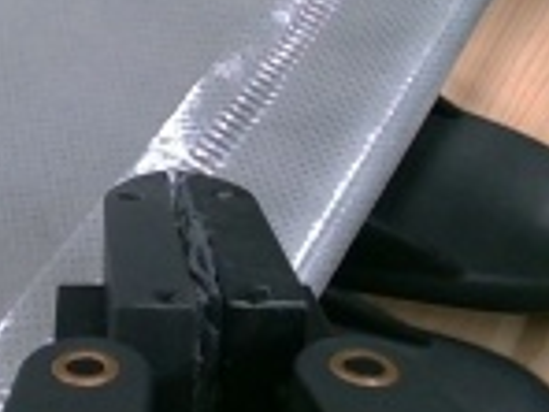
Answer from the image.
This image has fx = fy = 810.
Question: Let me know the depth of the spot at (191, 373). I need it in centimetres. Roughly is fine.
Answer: 8

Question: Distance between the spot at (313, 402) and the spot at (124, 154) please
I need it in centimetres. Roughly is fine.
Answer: 9

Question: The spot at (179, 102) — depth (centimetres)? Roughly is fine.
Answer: 16

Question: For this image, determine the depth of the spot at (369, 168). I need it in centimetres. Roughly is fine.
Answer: 13

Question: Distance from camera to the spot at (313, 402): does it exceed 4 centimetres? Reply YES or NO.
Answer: YES

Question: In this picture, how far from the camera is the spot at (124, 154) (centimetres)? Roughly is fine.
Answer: 16

